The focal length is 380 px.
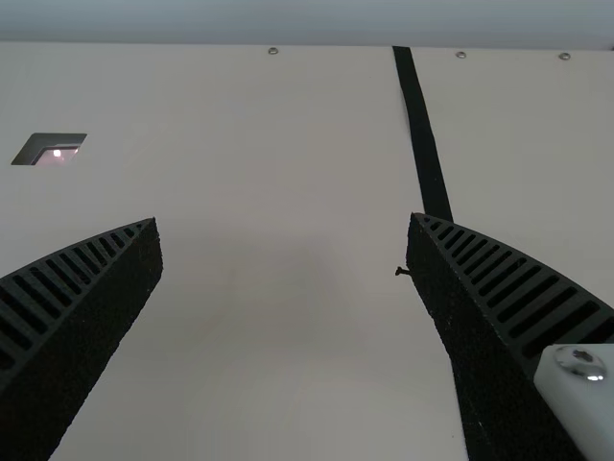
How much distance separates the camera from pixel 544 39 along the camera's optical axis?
21.39 inches

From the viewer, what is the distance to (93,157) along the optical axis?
0.391 meters

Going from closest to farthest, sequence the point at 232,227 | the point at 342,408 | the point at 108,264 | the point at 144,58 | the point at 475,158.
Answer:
1. the point at 108,264
2. the point at 342,408
3. the point at 232,227
4. the point at 475,158
5. the point at 144,58

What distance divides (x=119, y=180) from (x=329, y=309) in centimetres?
24.6

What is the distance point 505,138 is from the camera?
404mm

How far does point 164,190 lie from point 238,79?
19.8cm

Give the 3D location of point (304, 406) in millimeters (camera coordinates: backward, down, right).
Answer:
(-245, 115, -2)

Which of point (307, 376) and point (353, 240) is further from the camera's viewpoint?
point (353, 240)

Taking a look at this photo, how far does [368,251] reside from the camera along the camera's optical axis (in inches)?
12.50

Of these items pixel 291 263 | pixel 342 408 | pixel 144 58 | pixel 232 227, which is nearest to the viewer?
pixel 342 408

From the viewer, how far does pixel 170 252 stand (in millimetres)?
318

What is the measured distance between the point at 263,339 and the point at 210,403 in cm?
5.4

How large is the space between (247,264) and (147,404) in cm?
12.1

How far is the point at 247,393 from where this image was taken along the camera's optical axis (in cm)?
25.0

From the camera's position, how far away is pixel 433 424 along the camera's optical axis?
0.238 m

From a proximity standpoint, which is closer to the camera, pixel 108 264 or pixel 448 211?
pixel 108 264

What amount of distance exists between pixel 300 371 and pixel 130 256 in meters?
0.185

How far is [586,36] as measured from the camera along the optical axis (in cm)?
53.9

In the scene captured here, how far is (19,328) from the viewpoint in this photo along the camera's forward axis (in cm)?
7.1

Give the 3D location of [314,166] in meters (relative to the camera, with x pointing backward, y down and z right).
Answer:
(-0.378, -0.063, 0.006)

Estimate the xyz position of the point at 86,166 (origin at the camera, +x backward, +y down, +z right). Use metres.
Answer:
(-0.383, -0.065, -0.227)

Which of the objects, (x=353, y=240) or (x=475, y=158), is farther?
(x=475, y=158)

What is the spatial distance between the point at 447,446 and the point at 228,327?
0.537 feet
